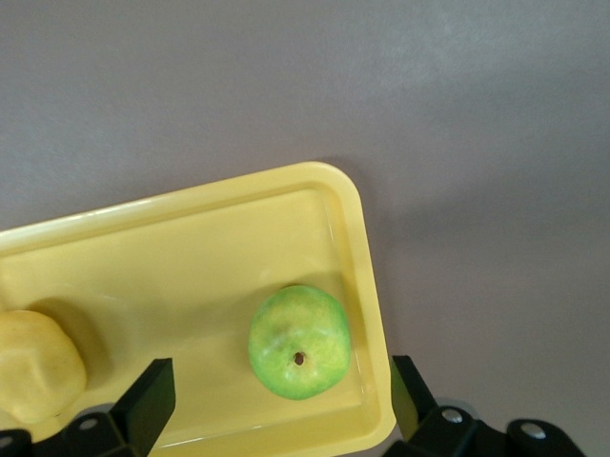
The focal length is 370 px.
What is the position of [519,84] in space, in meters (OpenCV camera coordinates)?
(0.164, -0.112, 0.281)

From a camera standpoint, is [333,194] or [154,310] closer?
[333,194]

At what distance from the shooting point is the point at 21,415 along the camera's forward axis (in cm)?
27.5

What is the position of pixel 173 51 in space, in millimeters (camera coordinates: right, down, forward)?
(-97, -129, 265)

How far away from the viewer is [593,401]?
0.365m

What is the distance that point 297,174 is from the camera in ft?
0.860

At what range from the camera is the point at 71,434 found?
99 mm

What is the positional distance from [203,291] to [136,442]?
200 millimetres

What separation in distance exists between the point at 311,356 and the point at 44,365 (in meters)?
0.201

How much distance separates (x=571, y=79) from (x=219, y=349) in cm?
36.3

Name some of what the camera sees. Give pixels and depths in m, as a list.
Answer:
- tray (192, 248): 0.302 m
- potato (33, 367): 0.270 m
- apple (299, 341): 0.253 m

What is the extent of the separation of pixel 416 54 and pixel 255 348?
9.64 inches

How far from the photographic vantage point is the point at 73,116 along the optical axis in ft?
0.900

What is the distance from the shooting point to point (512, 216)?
309mm

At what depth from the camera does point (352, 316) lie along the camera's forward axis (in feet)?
1.027

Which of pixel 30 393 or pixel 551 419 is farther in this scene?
pixel 551 419

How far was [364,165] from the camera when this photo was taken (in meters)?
0.293

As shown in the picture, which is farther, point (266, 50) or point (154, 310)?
point (154, 310)
